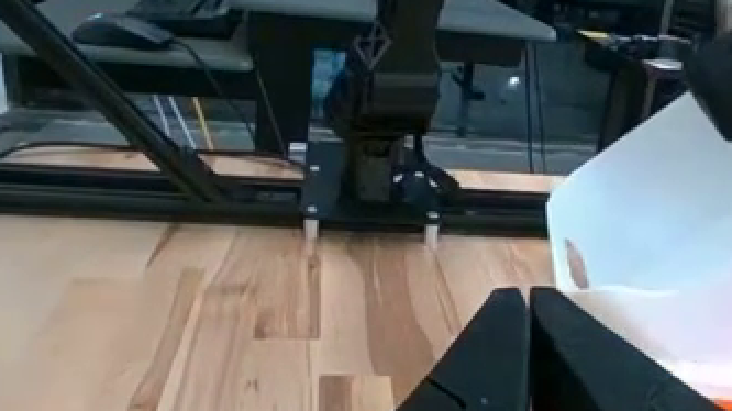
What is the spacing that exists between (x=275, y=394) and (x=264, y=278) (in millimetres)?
143

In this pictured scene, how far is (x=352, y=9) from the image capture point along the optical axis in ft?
3.198

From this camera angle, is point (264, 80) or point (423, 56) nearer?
point (423, 56)

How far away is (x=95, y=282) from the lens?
53.7 cm

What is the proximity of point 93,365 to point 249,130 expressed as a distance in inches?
24.03

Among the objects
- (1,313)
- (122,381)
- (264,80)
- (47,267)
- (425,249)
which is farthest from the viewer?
(264,80)

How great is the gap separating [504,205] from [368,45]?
0.705 ft

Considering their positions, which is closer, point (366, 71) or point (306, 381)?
point (306, 381)

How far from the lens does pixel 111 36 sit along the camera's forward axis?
0.994 meters

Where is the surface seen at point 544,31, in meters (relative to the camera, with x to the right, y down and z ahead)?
(0.263, -0.256, 1.015)

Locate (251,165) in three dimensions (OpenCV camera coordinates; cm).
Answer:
(-11.5, -4.2, 76.4)

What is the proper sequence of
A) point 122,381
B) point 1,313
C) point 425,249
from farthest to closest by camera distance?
1. point 425,249
2. point 1,313
3. point 122,381

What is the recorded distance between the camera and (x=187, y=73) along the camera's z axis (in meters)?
0.985

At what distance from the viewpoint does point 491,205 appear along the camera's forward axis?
27.16 inches

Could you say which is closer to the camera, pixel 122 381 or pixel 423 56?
pixel 122 381

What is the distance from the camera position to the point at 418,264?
594 millimetres

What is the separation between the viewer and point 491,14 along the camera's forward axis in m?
1.092

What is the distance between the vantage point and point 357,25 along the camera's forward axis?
0.956 metres

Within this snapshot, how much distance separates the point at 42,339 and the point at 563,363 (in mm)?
452

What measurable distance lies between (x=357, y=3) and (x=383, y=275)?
57.9cm

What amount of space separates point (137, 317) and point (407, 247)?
22.9 cm

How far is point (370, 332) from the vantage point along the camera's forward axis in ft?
1.622

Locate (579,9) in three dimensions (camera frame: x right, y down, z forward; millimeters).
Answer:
(1071, -982, 3435)
